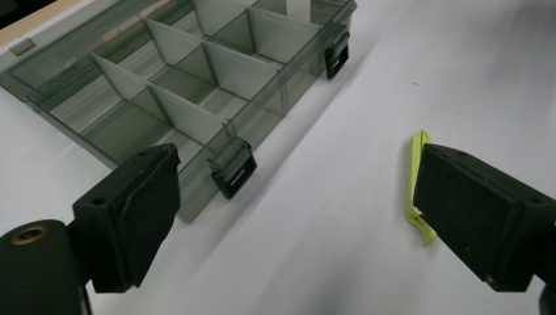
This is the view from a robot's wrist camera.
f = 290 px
Operator: How far does point (144, 292) lie from the point of view of this shot? Measure in centimetres. Return JSON.
Robot: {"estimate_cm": 14.3}
Operator: Report the depth value at point (340, 78). Measure in centimetres. Return JSON.
Robot: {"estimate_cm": 22.0}
Operator: Which is closer to where the photo was taken from, point (33, 106) or point (240, 50)? Return JSON.
Robot: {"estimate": "point (33, 106)"}
Operator: Check whether point (58, 188) lies at a greater depth than point (104, 250). Return JSON.
Robot: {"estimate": true}
Operator: Can you estimate how far point (240, 50) is from point (144, 292)? Measure in centimetres. Return JSON.
Robot: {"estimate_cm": 17.9}
Operator: Using depth, how far is point (58, 188) from point (340, 78)? Measure in centimetres. Return JSON.
Robot: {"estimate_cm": 21.2}
Operator: how far away is point (17, 70) from the camera in this shot
Measure in centimetres. Return JSON.
Robot: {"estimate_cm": 26.0}
